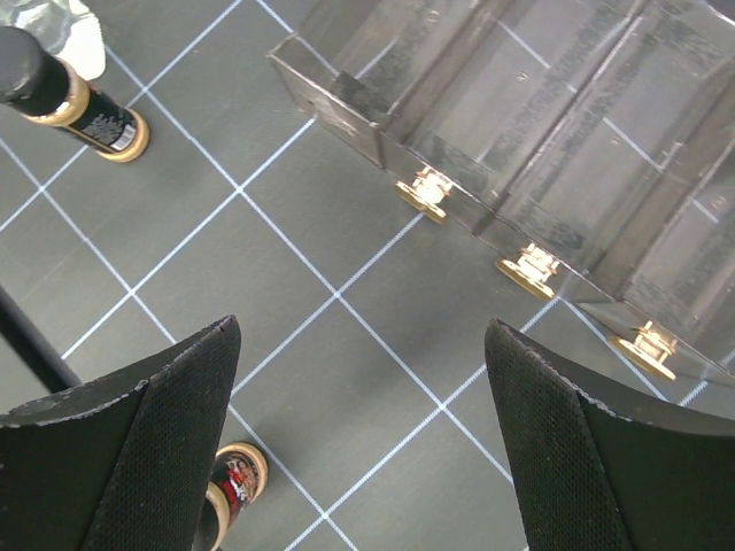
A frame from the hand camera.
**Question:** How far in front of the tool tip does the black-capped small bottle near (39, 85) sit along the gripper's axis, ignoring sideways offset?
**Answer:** 5.7 inches along the approach axis.

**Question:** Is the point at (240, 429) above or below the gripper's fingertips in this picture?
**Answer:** In the picture, the point at (240, 429) is below the gripper's fingertips.

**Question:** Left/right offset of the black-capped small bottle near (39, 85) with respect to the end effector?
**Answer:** Estimate: 6.8 inches to the left.

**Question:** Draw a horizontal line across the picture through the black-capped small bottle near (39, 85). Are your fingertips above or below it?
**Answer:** In the picture, the fingertips are below the black-capped small bottle near (39, 85).

